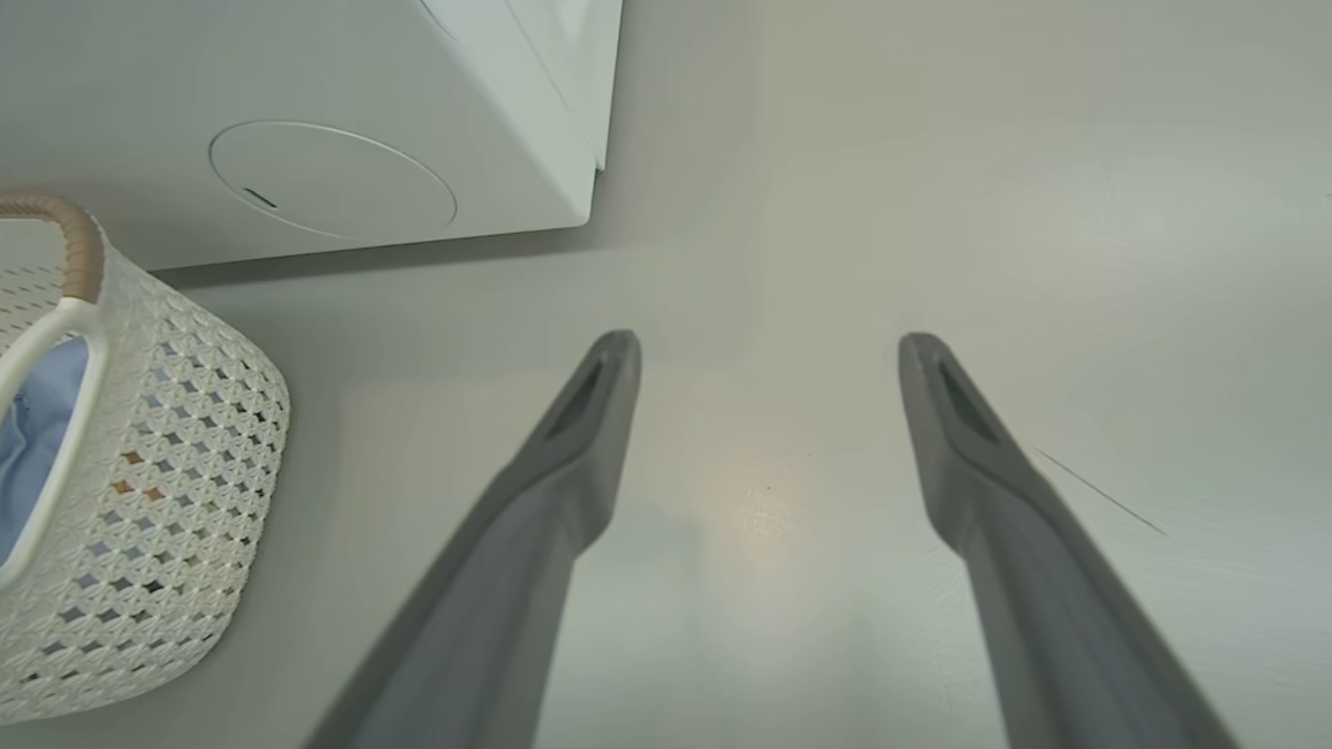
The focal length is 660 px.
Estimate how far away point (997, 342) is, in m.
0.343
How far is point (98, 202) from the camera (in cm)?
34.5
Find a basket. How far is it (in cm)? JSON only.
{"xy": [58, 636], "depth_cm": 25.0}
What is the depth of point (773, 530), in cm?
32.1
